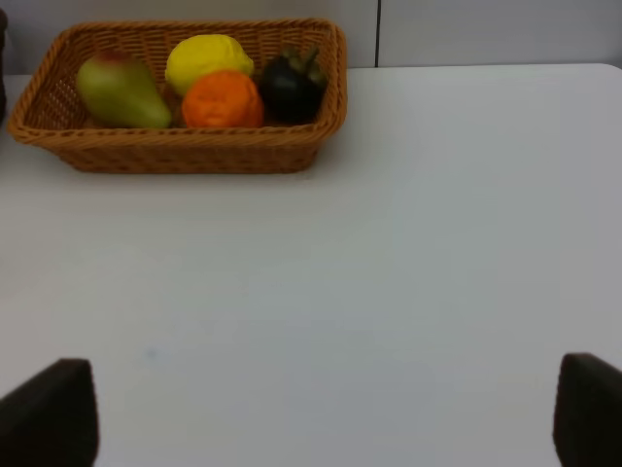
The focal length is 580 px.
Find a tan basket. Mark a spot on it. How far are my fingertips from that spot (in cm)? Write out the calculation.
Where the fingertips would meet: pixel (332, 388), depth: about 12.0 cm
Tan basket: pixel (175, 150), depth: about 51.9 cm
Forward = object depth - fingertip depth = 51.9 - 12.0 = 39.9 cm
Right of the fingertips: about -12.3 cm
Down from the fingertips: about -10.8 cm
Straight-line distance = sqrt(forward^2 + right^2 + down^2) = sqrt(39.9^2 + (-12.3)^2 + (-10.8)^2) = 43.1 cm
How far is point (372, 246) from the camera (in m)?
0.496
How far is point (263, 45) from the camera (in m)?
0.621
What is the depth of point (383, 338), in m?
0.437
